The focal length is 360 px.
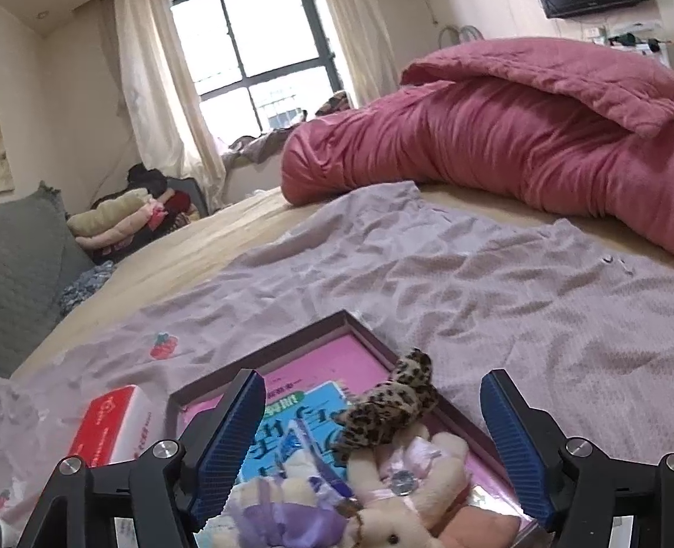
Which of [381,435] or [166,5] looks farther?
[166,5]

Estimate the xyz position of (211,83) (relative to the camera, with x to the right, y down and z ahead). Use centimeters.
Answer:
(-128.8, -187.2, 310.6)

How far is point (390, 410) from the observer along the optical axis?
19.2 cm

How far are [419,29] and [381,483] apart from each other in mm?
3668

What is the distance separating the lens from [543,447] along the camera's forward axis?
2.67 inches

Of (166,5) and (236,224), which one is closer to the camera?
(236,224)

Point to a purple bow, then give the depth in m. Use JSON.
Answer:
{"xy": [276, 529], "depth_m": 0.144}

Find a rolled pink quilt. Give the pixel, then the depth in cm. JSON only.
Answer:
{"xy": [530, 152], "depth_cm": 48.7}

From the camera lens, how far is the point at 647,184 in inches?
11.11

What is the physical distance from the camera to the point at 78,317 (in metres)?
0.98

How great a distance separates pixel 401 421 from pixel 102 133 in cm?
310.9

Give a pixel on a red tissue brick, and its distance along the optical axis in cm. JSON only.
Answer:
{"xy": [118, 423], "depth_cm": 24.9}

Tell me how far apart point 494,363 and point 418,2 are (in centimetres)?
367.9

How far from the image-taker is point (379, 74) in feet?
9.31

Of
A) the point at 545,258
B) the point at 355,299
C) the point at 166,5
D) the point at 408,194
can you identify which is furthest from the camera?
the point at 166,5

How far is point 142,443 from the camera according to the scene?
0.26m

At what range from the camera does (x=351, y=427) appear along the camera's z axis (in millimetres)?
188

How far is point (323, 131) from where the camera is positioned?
1104mm

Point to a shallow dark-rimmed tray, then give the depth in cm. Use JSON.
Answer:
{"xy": [265, 355], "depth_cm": 38.4}

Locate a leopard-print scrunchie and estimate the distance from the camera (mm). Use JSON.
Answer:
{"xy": [388, 405], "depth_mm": 191}

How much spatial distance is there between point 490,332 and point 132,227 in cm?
193.1

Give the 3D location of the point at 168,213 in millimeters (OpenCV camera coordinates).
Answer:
(-983, -347, 1933)
